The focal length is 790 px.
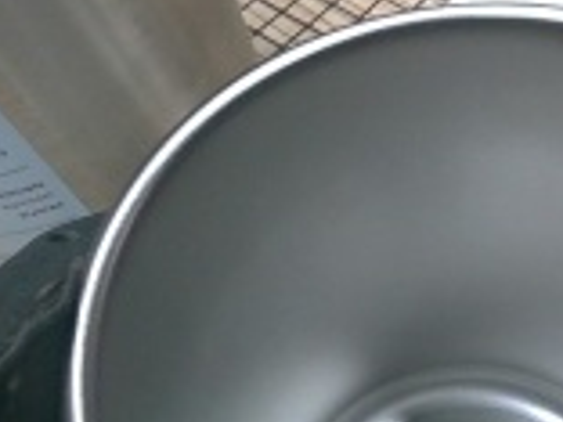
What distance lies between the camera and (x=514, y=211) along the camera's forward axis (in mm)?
97

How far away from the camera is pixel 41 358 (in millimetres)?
71

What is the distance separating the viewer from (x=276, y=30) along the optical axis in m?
0.283

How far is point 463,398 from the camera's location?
0.112 m

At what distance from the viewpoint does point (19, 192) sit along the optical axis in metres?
0.150

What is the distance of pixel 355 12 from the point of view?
0.279m

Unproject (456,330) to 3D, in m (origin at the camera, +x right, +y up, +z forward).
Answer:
(0.025, -0.017, 0.109)

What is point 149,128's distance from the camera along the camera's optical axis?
0.155 m

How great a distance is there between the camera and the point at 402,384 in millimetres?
112

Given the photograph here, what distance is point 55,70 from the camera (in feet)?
0.434
